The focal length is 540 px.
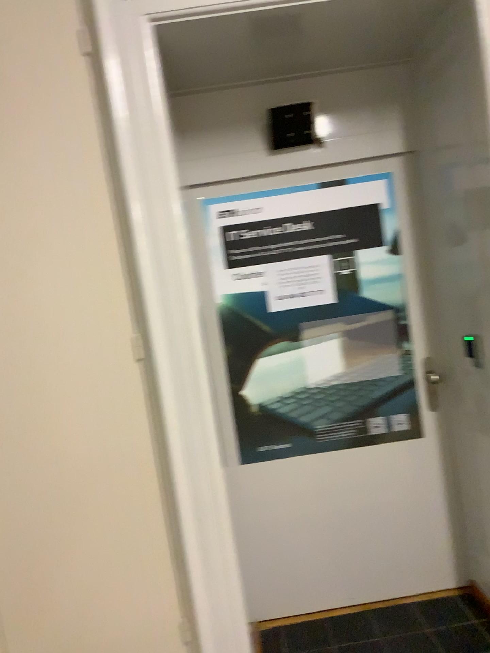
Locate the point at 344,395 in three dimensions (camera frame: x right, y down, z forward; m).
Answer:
(0.44, 0.34, 2.39)

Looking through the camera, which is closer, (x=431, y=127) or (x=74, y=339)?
(x=74, y=339)

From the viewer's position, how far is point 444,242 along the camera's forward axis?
227cm

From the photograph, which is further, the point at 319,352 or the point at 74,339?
the point at 319,352

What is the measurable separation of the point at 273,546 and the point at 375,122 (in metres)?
1.90

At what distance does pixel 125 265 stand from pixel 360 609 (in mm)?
1836

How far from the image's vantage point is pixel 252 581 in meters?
2.43

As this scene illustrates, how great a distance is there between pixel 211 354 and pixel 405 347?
105 cm

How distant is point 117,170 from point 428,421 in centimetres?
169

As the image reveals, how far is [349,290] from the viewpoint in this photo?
2.36 metres

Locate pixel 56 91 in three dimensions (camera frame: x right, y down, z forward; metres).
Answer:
(-0.58, -0.70, 1.67)

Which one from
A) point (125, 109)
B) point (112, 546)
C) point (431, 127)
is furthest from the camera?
point (431, 127)

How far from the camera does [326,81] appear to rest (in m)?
2.25

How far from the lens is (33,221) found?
1695mm

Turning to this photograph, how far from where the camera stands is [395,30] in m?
1.95

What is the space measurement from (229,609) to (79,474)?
2.14ft

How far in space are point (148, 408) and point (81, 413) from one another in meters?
0.21

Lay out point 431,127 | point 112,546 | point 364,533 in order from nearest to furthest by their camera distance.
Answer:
point 112,546
point 431,127
point 364,533

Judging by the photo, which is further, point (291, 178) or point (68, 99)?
point (291, 178)

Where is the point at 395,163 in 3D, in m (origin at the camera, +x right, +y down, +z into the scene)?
(0.65, -0.67, 2.32)

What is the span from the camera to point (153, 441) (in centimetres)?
176

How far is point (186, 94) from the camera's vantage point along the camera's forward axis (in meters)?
2.22

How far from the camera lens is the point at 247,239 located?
2342 mm
